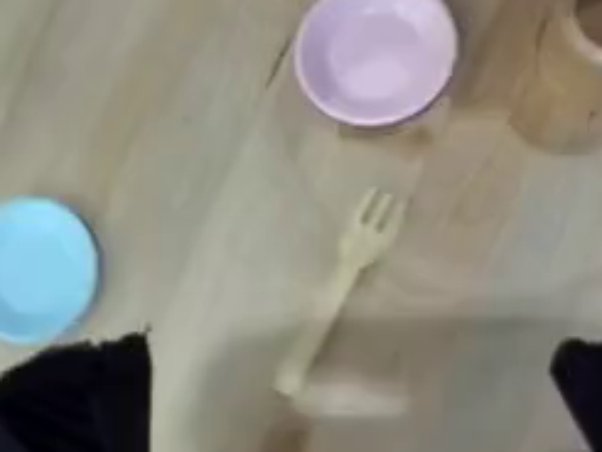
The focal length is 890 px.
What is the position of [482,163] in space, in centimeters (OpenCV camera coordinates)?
(8.7, -3.0, 46.6)

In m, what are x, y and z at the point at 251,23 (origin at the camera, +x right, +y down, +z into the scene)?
(-0.028, -0.109, 0.495)

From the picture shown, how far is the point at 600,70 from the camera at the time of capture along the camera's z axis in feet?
1.38

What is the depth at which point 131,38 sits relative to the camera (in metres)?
0.50

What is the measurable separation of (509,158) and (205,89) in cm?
16.0

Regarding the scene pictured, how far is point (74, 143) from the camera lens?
492 millimetres

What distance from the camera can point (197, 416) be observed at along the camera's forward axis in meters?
0.45

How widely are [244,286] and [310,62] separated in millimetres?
120

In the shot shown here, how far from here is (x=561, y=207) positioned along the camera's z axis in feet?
1.50

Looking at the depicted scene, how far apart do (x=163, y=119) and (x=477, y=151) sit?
164 mm

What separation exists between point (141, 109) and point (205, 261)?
94mm

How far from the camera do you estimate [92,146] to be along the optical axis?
49.0cm

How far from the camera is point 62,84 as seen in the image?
50.0 cm

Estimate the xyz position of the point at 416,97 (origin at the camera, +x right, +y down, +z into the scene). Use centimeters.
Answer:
(5.5, -6.3, 46.6)

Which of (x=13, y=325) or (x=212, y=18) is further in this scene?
(x=212, y=18)

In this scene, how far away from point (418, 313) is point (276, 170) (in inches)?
4.06

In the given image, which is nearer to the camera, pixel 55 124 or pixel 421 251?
pixel 421 251

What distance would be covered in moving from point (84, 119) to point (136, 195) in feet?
0.18

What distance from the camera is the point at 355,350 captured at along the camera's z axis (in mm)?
453

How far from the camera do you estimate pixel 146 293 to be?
470 mm

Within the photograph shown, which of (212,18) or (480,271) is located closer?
(480,271)
